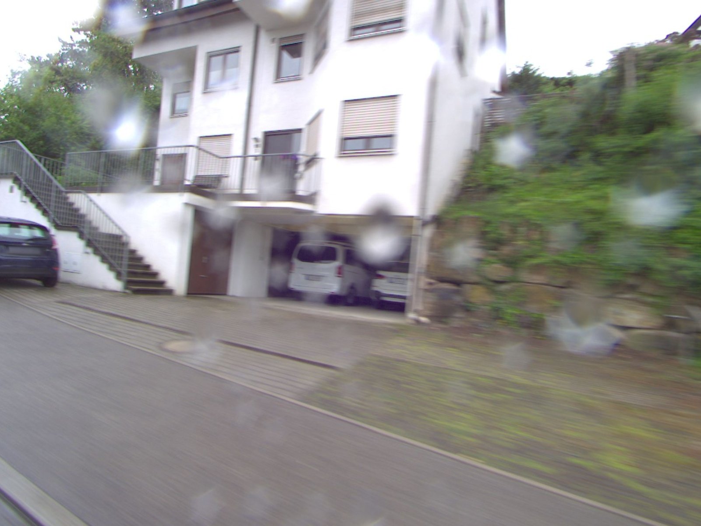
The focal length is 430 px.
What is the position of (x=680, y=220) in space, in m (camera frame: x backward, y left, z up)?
(-8.22, -6.03, 0.75)

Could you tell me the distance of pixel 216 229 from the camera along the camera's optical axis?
40.6 ft

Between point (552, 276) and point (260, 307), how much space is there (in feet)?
21.2

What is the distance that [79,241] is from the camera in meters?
10.4

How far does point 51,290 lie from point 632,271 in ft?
38.6

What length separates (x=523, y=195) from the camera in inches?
418

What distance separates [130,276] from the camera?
32.9 feet

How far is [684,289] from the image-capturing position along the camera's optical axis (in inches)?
311

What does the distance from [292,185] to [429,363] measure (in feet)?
21.5

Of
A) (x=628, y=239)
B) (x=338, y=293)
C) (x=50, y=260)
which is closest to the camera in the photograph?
(x=628, y=239)

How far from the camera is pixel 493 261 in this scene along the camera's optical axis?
9.30 meters

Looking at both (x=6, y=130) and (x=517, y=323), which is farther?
(x=6, y=130)

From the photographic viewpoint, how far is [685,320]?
7.74 meters

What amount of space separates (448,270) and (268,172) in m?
6.70

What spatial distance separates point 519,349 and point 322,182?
226 inches

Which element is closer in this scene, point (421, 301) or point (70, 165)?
point (421, 301)

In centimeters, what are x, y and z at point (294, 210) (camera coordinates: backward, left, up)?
(-1082, 142, 126)

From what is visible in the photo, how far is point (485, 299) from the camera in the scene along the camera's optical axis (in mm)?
9032

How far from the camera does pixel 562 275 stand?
8.65 meters

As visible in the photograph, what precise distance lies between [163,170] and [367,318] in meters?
11.8

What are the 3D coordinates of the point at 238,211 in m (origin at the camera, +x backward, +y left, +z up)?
(-11.71, 3.06, 1.34)

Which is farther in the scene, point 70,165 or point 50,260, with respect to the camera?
point 70,165

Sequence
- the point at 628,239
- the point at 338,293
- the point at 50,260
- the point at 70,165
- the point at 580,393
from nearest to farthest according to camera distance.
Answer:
the point at 580,393
the point at 628,239
the point at 50,260
the point at 338,293
the point at 70,165
